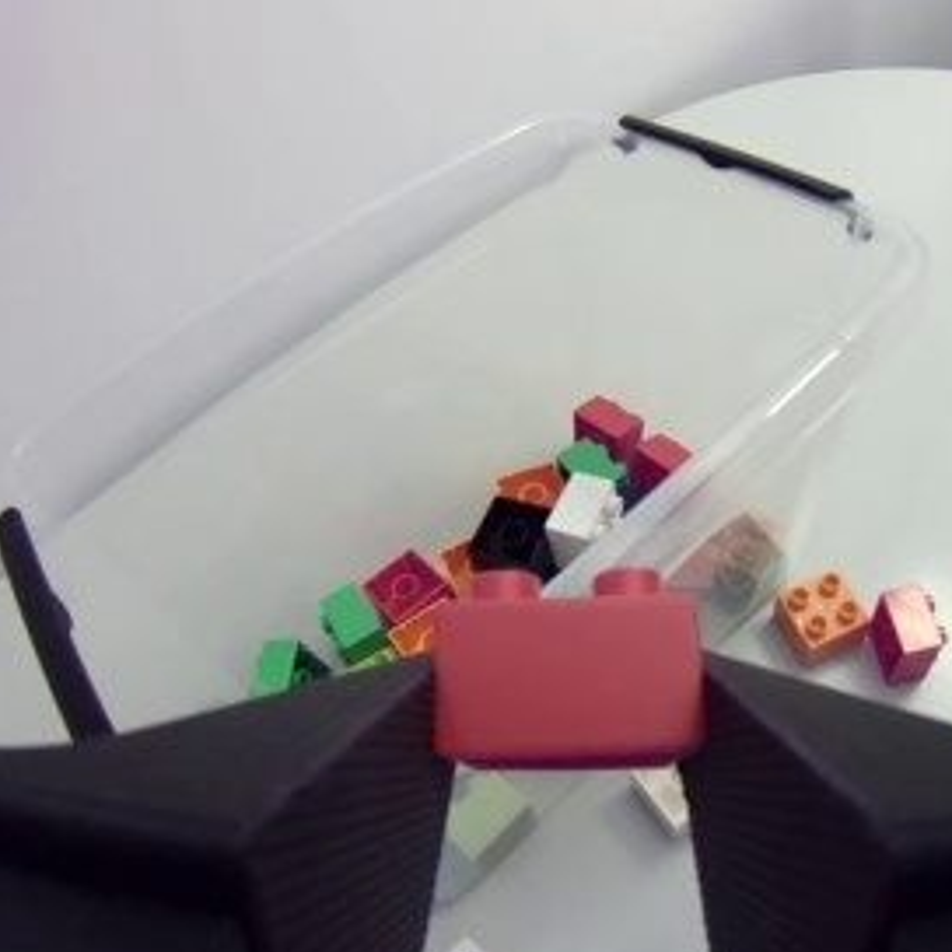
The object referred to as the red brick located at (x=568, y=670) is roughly 3.1 centimeters long.
